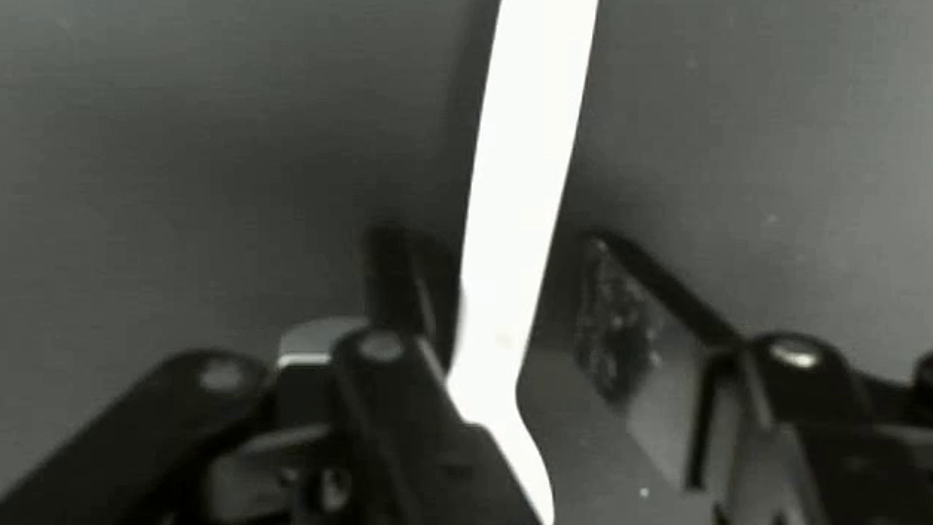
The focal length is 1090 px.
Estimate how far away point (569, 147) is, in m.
0.164
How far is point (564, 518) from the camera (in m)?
0.189
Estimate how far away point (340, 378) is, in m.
0.121
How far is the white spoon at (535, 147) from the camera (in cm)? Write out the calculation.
Real size ≈ 1.4 cm
Edge pixels: (475, 142), (572, 151)
Apparent size = √((572 - 475)² + (151 - 142)²) = 97 px
Distance = focal length × real size / apparent size = 1090 × 1.4 / 97 = 15.7 cm
